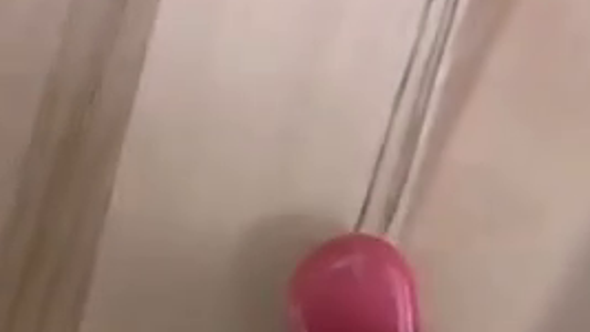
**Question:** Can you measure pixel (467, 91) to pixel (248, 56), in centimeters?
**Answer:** 3.1 centimeters

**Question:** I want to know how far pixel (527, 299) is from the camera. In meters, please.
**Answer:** 0.104 meters

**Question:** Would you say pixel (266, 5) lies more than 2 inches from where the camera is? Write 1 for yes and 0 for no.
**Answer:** 1

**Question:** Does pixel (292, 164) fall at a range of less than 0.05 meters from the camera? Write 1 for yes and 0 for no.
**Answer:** 0

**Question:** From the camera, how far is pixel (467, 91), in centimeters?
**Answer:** 10.2 centimeters

